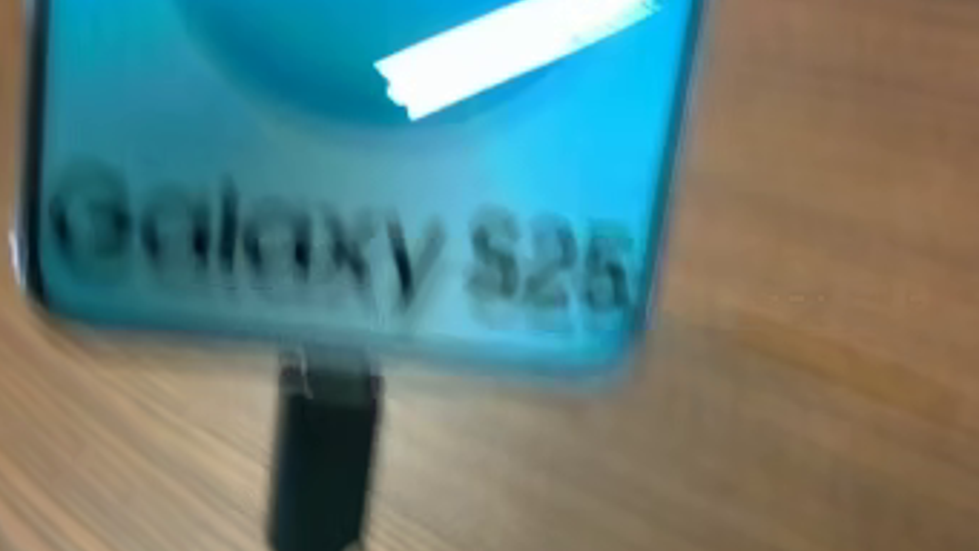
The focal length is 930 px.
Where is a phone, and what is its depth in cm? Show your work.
Pixel: (366, 55)
Opposite edges: (29, 99), (680, 125)
Apparent size = sqrt((680 - 29)^2 + (125 - 99)^2) = 652 px
Physical size: about 6.5 cm
Distance = focal length * physical size / apparent size = 930 * 6.5 / 652 = 9.3 cm
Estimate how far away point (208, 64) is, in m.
0.09
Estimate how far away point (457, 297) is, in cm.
9.9
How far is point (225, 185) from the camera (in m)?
0.10
